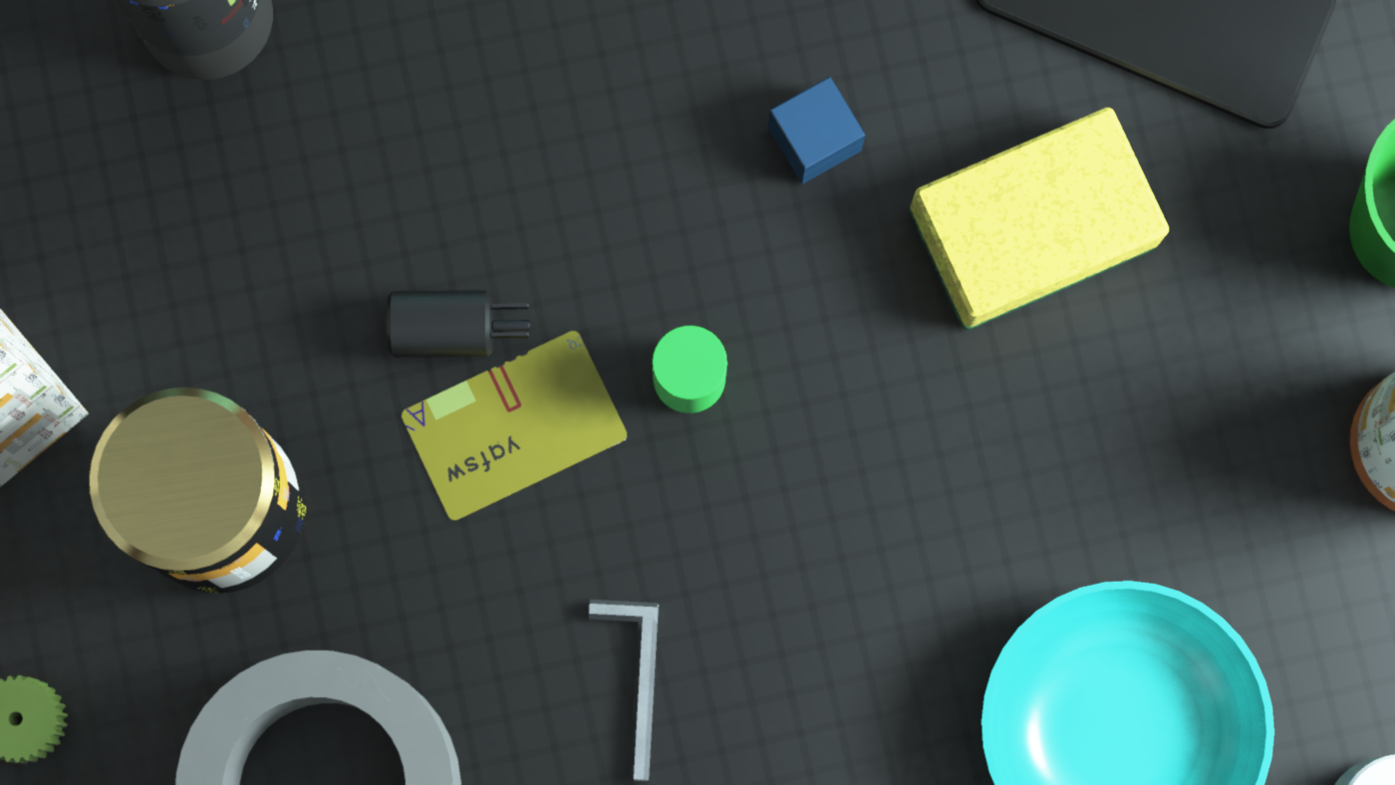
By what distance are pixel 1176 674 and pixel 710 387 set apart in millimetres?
237

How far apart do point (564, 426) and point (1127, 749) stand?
0.28 m

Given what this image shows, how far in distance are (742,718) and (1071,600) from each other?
0.15 metres

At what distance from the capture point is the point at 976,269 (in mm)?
1278

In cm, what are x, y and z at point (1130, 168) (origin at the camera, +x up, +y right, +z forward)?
(9.7, 18.7, 128.5)

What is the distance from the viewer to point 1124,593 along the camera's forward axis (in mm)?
1264

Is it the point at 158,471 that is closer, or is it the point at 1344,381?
the point at 158,471

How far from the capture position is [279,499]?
1.21 m

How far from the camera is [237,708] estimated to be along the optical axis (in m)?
1.23

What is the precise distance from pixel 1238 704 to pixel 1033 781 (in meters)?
0.09

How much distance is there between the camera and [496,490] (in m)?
1.30

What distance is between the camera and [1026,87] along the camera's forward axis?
1.33m

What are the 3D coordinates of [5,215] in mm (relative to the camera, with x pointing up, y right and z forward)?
(78, -306, 1315)

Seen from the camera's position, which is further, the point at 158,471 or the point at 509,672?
the point at 509,672

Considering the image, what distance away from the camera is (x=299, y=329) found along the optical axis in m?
1.31

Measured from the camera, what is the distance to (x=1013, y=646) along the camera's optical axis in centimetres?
125.3
